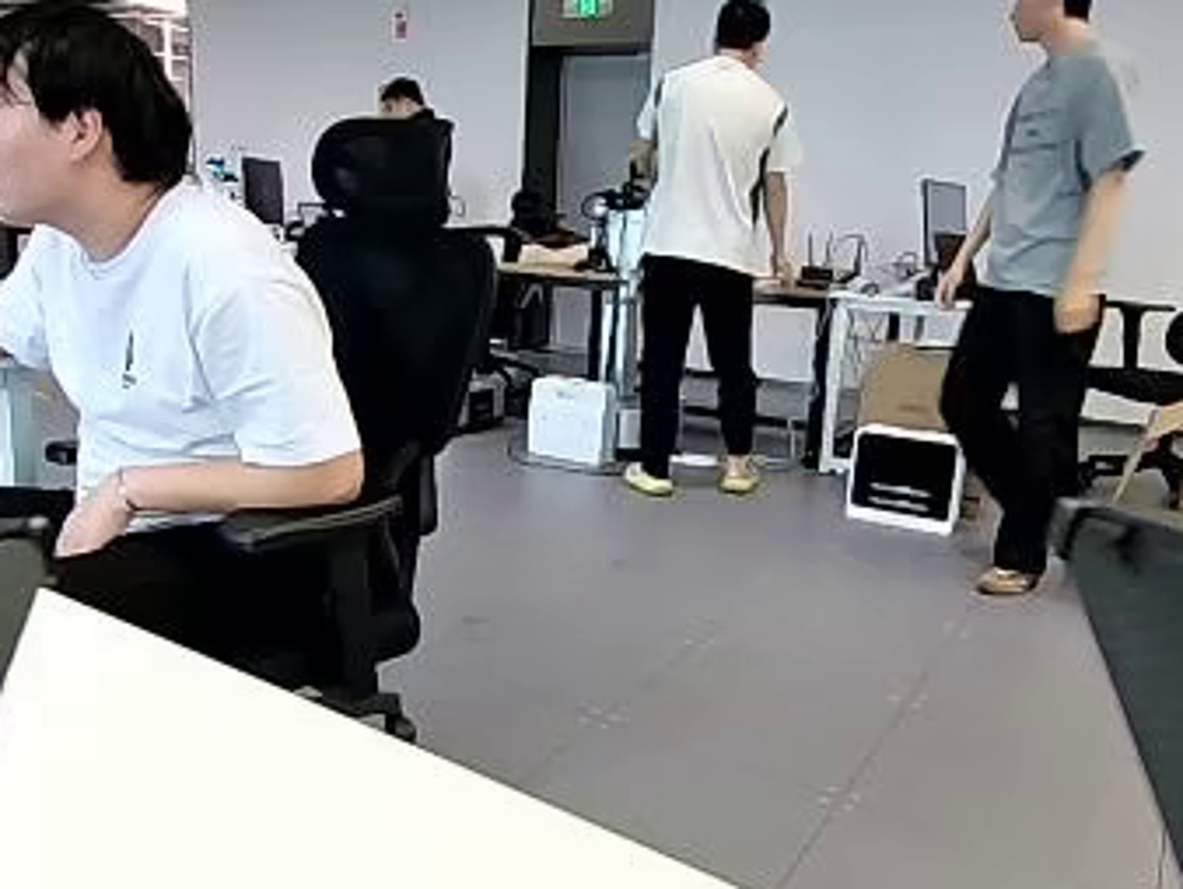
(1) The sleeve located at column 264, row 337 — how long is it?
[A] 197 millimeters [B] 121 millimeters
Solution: A
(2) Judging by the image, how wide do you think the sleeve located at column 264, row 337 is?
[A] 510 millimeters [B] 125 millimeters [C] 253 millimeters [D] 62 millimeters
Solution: B
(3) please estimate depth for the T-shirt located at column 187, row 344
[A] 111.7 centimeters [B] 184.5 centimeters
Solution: A
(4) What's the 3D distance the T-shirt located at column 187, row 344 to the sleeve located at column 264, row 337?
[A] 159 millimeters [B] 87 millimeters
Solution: B
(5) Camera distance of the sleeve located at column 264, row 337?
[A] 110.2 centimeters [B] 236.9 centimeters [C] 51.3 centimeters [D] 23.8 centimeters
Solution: A
